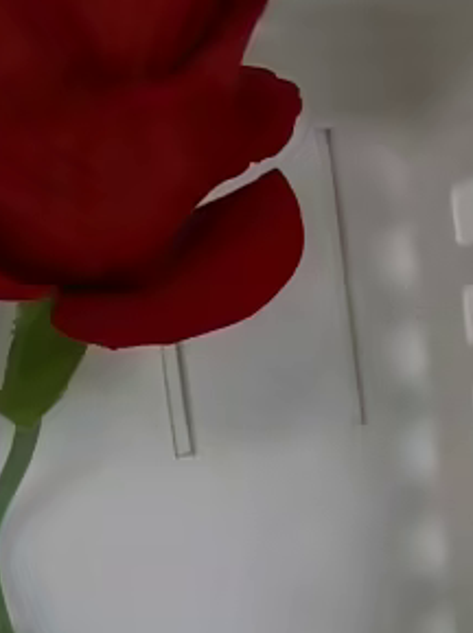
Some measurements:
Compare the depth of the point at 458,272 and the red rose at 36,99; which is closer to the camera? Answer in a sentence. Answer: For the point at 458,272 versus the red rose at 36,99, closer to the camera is the red rose at 36,99.
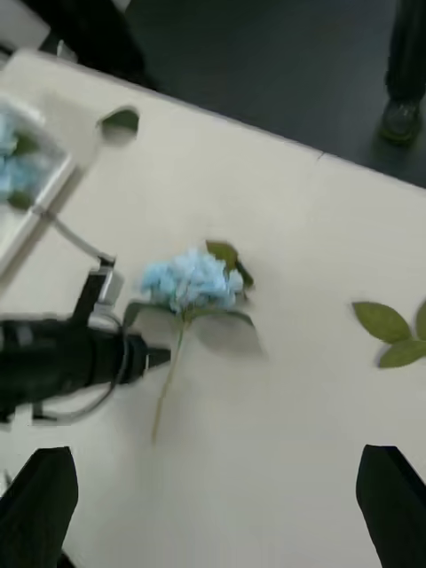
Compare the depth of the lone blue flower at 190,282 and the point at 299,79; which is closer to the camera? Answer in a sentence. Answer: For the lone blue flower at 190,282 versus the point at 299,79, closer to the camera is the lone blue flower at 190,282.
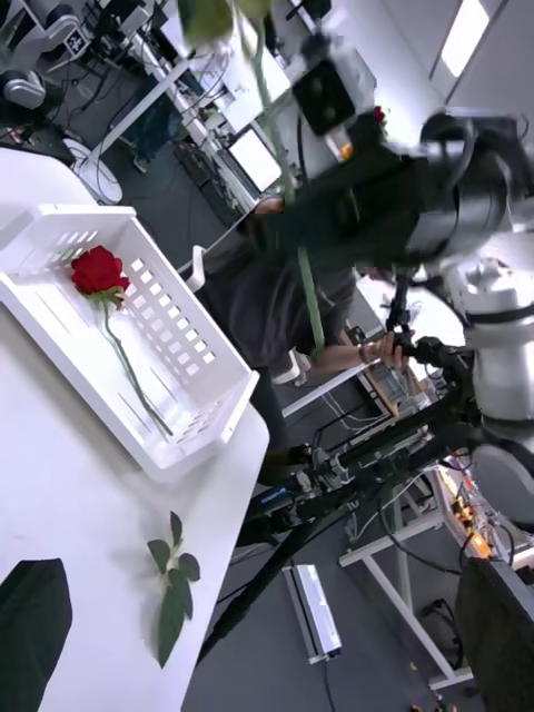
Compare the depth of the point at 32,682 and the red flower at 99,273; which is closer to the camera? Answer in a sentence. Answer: For the point at 32,682 versus the red flower at 99,273, closer to the camera is the point at 32,682.
